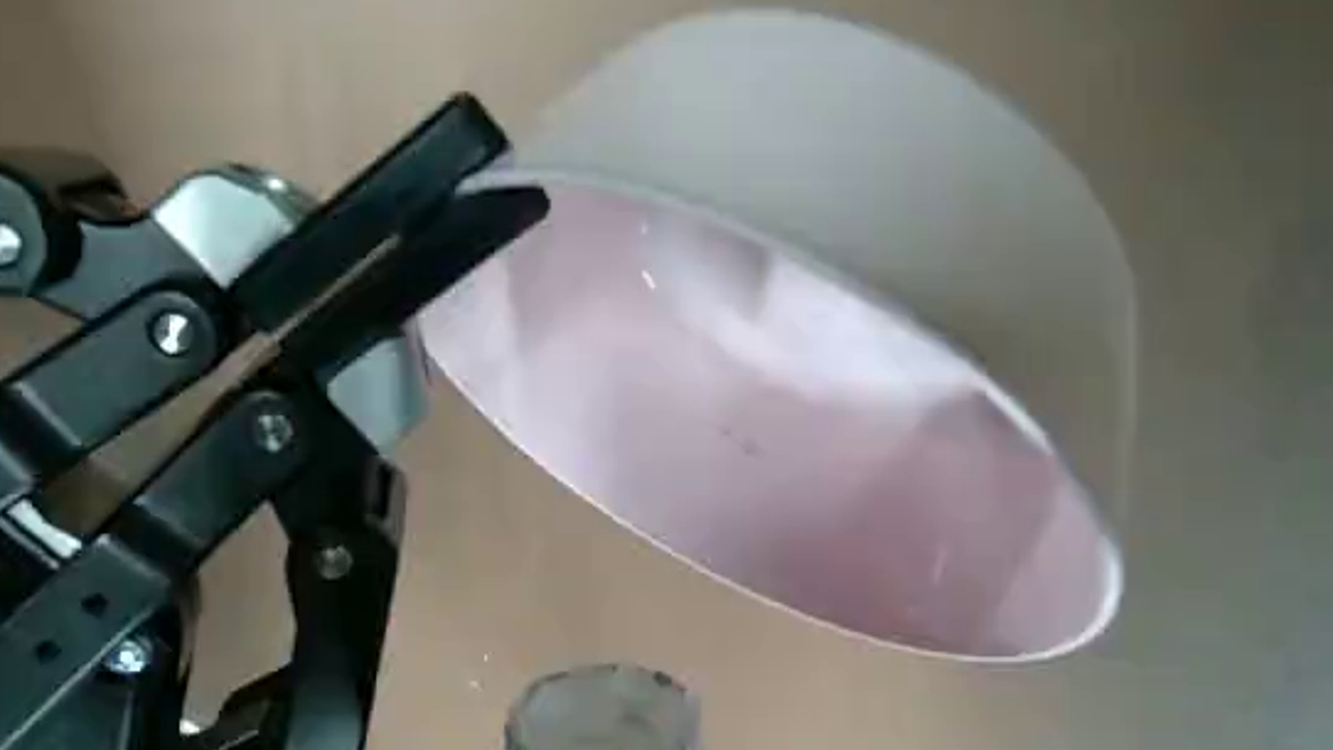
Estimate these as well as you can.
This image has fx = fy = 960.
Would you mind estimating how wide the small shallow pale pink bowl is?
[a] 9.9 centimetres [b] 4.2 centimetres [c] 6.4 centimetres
a
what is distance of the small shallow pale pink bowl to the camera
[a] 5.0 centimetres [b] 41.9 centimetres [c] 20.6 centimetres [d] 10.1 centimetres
c
